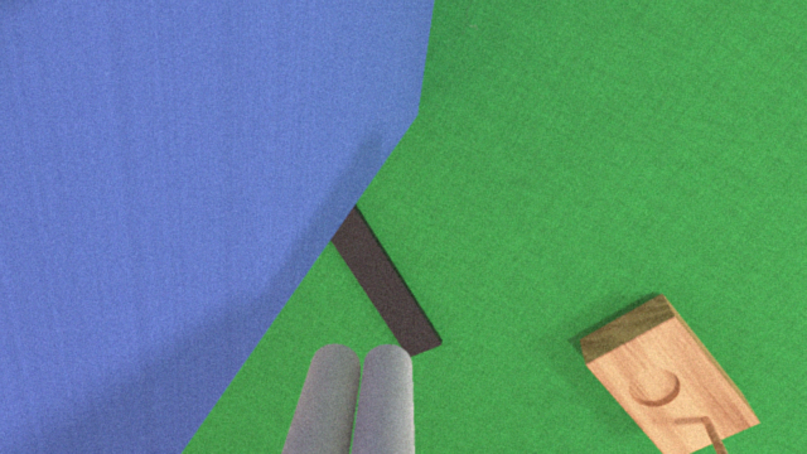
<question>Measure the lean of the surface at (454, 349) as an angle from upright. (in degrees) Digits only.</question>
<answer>90</answer>
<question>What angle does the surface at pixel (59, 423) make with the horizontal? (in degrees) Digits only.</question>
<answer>90</answer>
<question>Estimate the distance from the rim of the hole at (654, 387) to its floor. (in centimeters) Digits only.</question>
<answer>0.4</answer>
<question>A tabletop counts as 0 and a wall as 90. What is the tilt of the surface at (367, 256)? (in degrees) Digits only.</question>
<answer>0</answer>
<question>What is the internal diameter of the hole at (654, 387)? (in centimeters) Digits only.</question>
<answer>2.3</answer>
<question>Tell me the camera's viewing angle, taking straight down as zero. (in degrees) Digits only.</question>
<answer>25</answer>
